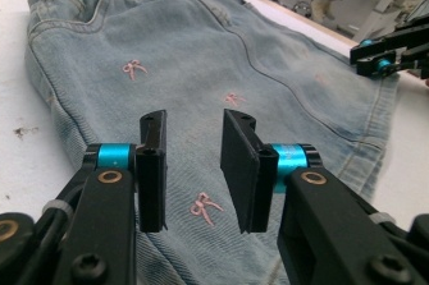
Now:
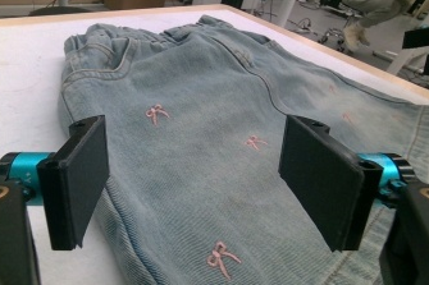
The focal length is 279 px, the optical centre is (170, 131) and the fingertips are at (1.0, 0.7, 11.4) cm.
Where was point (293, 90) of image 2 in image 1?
[270, 50]
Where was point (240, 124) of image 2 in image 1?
[218, 81]
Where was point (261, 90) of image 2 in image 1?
[239, 48]
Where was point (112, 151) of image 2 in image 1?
[89, 106]
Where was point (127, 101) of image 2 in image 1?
[102, 56]
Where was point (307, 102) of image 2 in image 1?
[282, 63]
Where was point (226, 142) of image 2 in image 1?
[205, 98]
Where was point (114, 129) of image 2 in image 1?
[90, 84]
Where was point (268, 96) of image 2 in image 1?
[245, 55]
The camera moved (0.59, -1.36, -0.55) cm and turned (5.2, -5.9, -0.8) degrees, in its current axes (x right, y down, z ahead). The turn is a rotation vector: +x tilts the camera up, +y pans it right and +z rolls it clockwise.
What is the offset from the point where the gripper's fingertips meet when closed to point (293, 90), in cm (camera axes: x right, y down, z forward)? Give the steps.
Same point in image 1: (270, 50)
Lens distortion: small
Without the rotation = (270, 50) rotated by (-5.2, 5.9, 0.8) degrees = (302, 76)
Parallax in y = 76 − 90 = -14 px
Pixels from centre = 76 − 131 = -55 px
Depth = (focal length × move down − pixels from centre × move ahead) ÷ parallax = (279 × (-1.36) − (-55) × (-0.55)) ÷ (-14) = (-379.44 − 30.25) ÷ (-14) = -409.69 ÷ (-14) = 29.3 cm
Right of the camera ≈ 13.0 cm
Down from the camera ≈ -4.4 cm
From the fingertips = (right, down, depth) − fingertips = (13.0, -4.4, 29.3) − (1.0, 0.7, 11.4) = (12.0, -5.1, 17.9) cm
Between the fingers? no
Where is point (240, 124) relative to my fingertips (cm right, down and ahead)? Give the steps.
Same point in image 1: (218, 81)
Lens distortion: small
Without the rotation = (218, 81) rotated by (-5.2, 5.9, 0.8) degrees = (248, 107)
Parallax in y = 107 − 124 = -17 px
Pixels from centre = 107 − 131 = -24 px
Depth = (focal length × move down − pixels from centre × move ahead) ÷ parallax = (279 × (-1.36) − (-24) × (-0.55)) ÷ (-17) = (-379.44 − 13.2) ÷ (-17) = -392.64 ÷ (-17) = 23.1 cm
Right of the camera = (x − centre x) × depth ÷ focal length = (240 − 170) × 23.1 ÷ 279 = 5.8 cm
Down from the camera = (y − centre y) × depth ÷ focal length = (124 − 131) × 23.1 ÷ 279 = -0.6 cm
From the fingertips = (right, down, depth) − fingertips = (5.8, -0.6, 23.1) − (1.0, 0.7, 11.4) = (4.8, -1.3, 11.7) cm
Between the fingers? no
